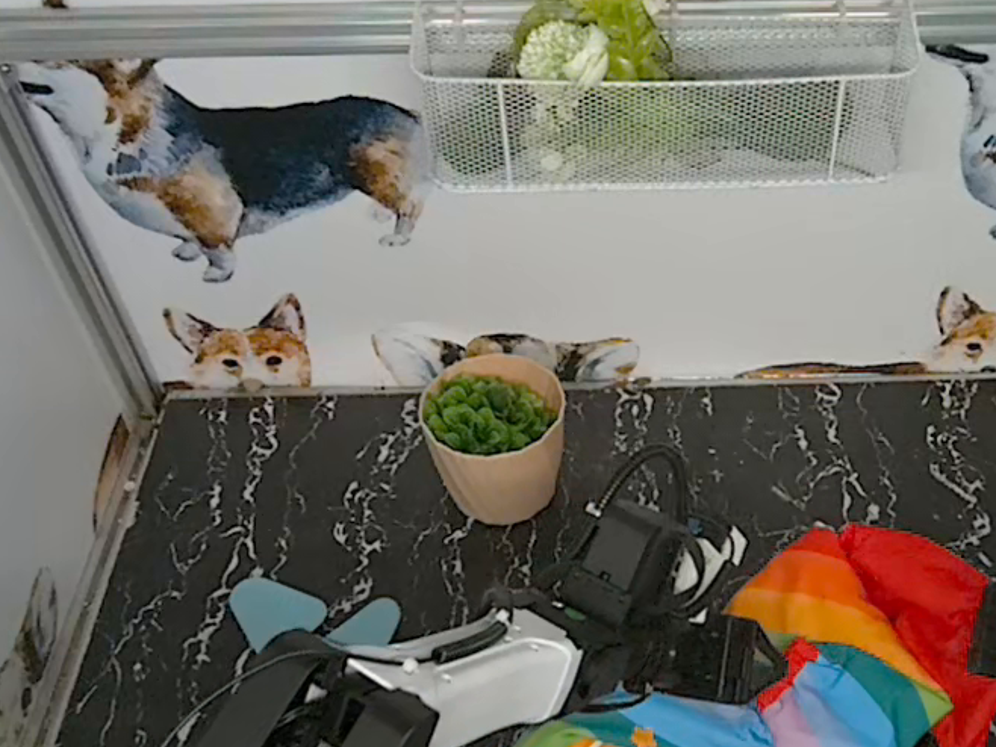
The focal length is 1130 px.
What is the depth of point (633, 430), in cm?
120.4
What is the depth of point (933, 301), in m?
1.217
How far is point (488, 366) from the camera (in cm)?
110.5
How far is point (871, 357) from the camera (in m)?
1.278
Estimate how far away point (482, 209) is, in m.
1.125
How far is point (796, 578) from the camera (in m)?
0.998
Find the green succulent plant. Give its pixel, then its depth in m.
(474, 416), 1.040 m
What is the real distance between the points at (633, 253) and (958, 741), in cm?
57.8
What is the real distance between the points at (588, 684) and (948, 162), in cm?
65.5
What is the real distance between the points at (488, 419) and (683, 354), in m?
0.307
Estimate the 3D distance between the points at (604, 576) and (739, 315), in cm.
54.0
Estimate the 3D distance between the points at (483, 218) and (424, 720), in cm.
72.0
